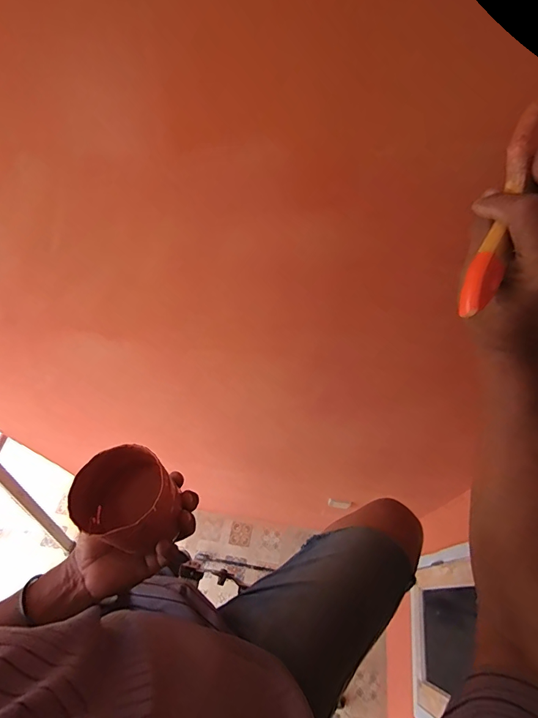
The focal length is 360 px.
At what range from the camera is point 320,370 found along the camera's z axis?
2.172 feet

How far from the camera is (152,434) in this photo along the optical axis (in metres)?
1.022

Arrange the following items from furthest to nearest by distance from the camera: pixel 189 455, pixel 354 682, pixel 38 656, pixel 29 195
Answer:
pixel 354 682 > pixel 189 455 > pixel 29 195 > pixel 38 656

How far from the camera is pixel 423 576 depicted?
1.252m

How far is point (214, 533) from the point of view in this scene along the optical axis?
1.898 meters

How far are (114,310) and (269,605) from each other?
1.658 ft

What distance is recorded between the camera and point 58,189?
40.5 cm

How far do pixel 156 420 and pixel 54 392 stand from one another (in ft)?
0.848

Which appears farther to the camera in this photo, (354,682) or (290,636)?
(354,682)

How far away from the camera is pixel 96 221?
44.1 cm

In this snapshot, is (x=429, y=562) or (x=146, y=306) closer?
(x=146, y=306)

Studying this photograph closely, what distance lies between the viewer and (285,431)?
110.2 centimetres

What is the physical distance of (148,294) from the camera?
1.753 feet

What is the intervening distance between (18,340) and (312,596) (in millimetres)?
745

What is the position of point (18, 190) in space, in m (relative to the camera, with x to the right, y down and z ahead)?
(-0.290, -0.195, 0.415)

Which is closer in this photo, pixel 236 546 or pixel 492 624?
pixel 492 624

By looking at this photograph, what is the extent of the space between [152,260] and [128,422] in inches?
23.66

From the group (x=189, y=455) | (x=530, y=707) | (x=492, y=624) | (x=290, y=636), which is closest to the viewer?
(x=530, y=707)

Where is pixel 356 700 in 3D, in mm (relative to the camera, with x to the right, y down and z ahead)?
(374, 1467, 1529)

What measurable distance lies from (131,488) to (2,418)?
3.028ft

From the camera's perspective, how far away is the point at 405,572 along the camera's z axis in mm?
570

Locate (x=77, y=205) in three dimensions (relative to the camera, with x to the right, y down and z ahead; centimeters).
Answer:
(-22.6, -18.0, 42.3)

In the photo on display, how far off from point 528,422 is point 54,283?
2.076 feet
